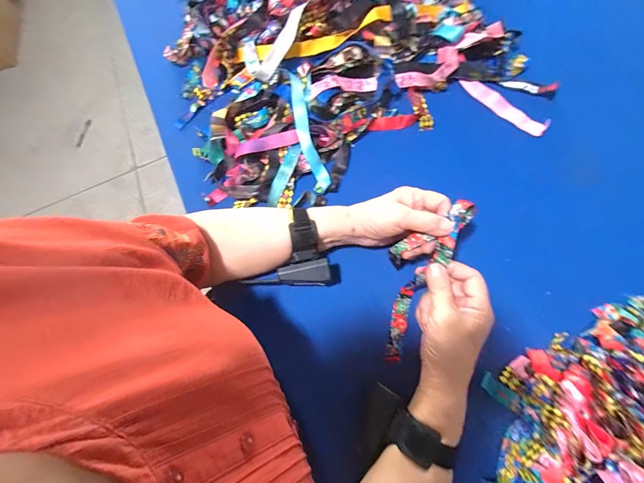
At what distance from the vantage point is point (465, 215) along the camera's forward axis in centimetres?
35.5

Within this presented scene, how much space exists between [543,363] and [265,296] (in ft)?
1.18

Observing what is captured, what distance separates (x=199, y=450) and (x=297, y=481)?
0.282 ft

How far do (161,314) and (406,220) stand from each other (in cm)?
26.9

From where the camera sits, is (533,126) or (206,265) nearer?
(206,265)

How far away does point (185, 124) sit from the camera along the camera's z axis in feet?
1.78

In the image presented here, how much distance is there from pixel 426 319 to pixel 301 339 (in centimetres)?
17.8

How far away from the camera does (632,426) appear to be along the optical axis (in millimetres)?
304

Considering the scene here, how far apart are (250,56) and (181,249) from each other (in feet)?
1.18

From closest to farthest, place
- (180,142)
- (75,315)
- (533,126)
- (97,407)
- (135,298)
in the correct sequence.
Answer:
1. (97,407)
2. (75,315)
3. (135,298)
4. (533,126)
5. (180,142)

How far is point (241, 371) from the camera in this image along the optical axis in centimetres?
25.1

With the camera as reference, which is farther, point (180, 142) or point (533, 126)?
point (180, 142)

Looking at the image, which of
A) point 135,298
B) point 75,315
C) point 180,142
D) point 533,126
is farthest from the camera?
point 180,142

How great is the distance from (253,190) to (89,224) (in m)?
0.23

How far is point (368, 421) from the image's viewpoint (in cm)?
34.8

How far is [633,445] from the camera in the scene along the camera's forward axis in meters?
0.29

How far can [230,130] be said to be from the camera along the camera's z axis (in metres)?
0.49

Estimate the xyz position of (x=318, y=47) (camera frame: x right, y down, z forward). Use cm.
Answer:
(-0.5, -32.3, 48.6)

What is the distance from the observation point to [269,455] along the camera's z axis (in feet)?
0.76

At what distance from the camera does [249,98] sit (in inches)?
19.27

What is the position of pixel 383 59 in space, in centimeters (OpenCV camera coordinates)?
(10.2, -30.0, 48.3)

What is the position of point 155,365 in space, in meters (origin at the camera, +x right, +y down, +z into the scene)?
(-0.117, 0.087, 0.205)

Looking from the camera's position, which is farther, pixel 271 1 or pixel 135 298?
pixel 271 1
